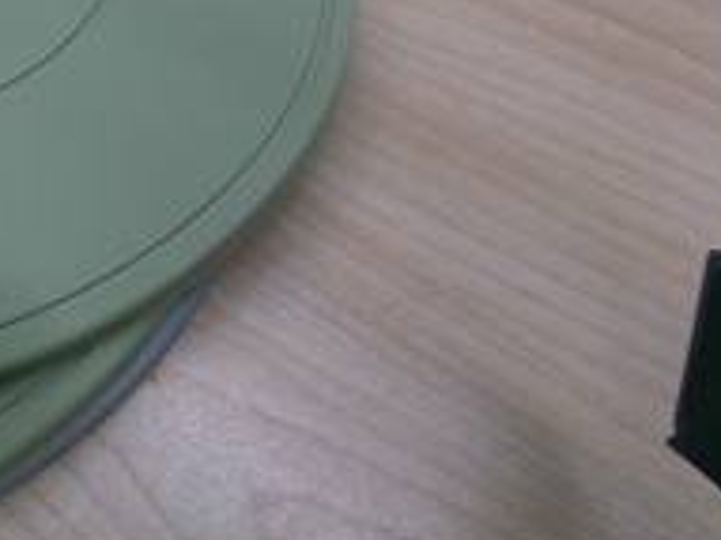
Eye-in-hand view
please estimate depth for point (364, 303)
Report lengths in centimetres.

12.7 centimetres

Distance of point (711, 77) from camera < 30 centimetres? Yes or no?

yes

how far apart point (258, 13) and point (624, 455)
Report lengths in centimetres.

8.6 centimetres

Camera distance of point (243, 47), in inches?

5.0 inches

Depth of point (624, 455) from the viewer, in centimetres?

12.5 centimetres

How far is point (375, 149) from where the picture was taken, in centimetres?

14.0 centimetres

